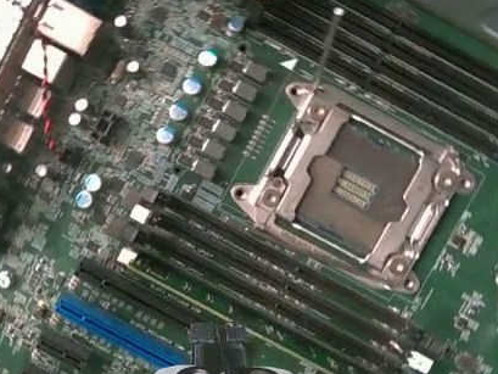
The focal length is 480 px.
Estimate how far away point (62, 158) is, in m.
0.219
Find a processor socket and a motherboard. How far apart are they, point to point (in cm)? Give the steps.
Processor socket: at (353, 190), depth ~ 23.3 cm
Motherboard: at (275, 151), depth ~ 23.4 cm
Difference in the image plane ~ 4.2 cm
Depth difference = 23.4 - 23.3 = 0.1 cm
Total distance = sqrt(difference in the image plane**2 + depth difference**2) = sqrt(4.2**2 + 0.1**2) = 4.2 cm
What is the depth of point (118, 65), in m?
0.230
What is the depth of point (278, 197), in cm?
22.9
